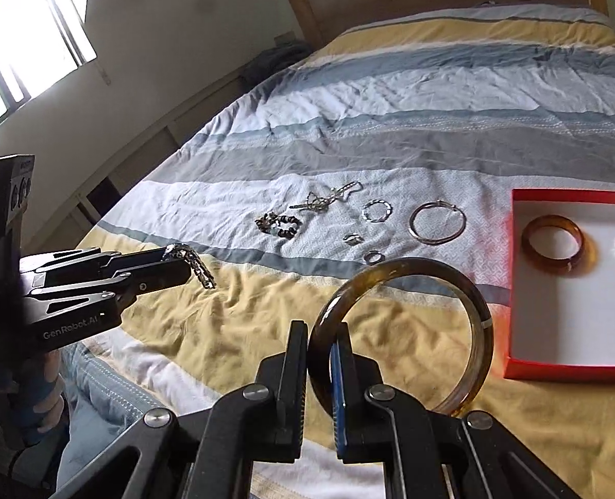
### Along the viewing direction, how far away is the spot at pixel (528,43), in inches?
30.3 in.

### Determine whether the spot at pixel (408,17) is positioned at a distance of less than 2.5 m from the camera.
Yep.

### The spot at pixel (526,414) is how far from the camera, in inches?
6.9 in.

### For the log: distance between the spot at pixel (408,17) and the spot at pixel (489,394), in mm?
1579 mm.

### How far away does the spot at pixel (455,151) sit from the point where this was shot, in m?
0.445 m.

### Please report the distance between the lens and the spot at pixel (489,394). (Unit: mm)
202 mm.

